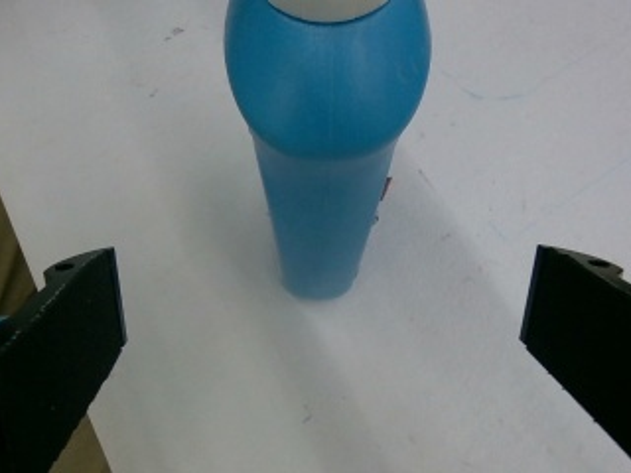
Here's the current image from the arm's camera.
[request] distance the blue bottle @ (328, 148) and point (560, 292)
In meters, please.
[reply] 0.058
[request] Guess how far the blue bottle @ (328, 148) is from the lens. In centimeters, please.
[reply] 10.4
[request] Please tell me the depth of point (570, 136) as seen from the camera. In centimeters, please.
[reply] 29.3
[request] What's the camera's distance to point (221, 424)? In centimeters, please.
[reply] 22.1
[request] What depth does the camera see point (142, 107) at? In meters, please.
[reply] 0.290
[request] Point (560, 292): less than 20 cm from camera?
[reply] yes
